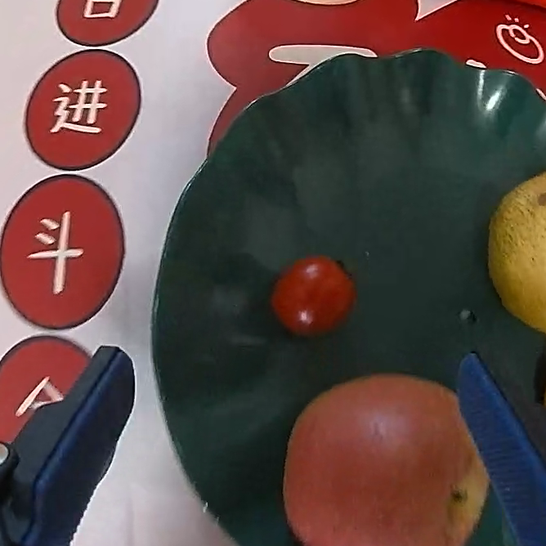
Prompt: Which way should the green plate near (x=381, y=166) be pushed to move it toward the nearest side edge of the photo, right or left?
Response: right

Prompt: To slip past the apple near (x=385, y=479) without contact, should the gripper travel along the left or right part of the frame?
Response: left

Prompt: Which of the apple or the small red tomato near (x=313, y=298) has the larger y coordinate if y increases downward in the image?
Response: the apple

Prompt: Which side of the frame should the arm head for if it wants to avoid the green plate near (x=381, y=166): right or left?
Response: left

